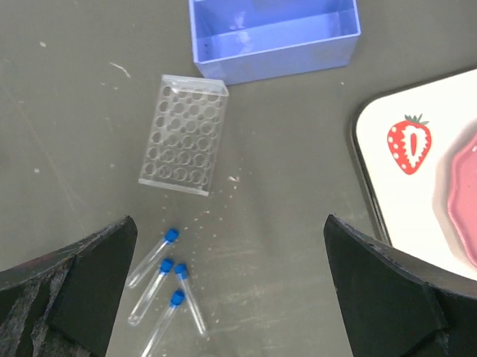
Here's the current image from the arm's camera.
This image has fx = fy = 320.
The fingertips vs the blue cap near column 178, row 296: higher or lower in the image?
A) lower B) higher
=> B) higher
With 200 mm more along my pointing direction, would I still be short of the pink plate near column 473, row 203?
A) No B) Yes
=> A) No
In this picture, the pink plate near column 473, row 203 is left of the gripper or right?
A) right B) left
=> A) right
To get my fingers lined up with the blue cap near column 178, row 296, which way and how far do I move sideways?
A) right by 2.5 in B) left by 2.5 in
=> B) left by 2.5 in
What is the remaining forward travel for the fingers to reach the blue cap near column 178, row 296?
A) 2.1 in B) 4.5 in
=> A) 2.1 in
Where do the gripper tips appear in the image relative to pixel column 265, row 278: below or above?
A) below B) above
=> B) above
